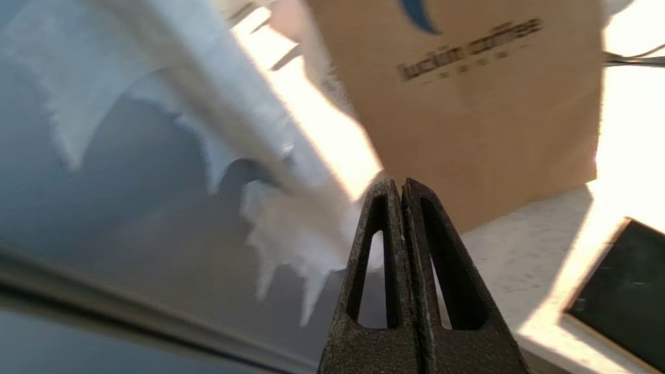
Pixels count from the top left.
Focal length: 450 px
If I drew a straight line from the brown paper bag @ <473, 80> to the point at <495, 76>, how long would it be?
12 mm
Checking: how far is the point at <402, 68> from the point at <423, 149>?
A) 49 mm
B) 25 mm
A)
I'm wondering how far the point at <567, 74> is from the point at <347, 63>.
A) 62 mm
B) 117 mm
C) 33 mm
B)
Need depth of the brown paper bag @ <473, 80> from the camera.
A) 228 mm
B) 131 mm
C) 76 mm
A)
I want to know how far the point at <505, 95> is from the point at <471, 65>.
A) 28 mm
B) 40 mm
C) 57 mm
A)
